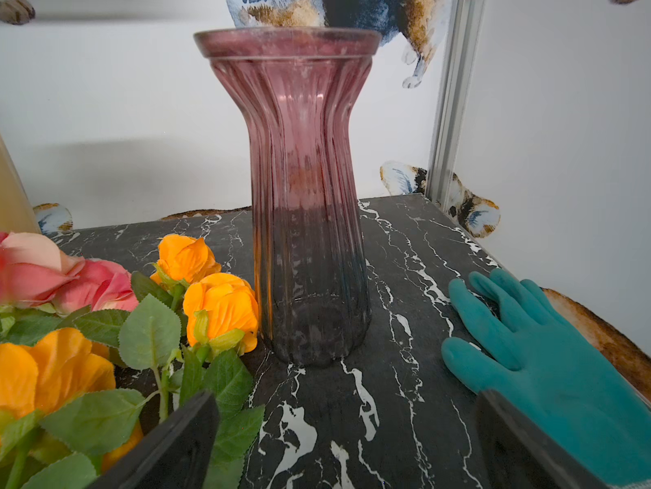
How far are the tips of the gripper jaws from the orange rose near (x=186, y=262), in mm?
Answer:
approx. 252 mm
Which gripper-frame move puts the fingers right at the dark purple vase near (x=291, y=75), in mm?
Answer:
31 mm left, 97 mm up and 81 mm forward
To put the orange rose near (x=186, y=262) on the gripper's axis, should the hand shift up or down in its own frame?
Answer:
down
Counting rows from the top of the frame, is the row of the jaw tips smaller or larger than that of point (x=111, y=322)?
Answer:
larger
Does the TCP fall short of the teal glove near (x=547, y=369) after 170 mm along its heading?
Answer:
no
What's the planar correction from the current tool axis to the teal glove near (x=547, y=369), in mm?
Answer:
147 mm right and 82 mm down
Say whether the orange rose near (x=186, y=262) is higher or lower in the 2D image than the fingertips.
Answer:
higher
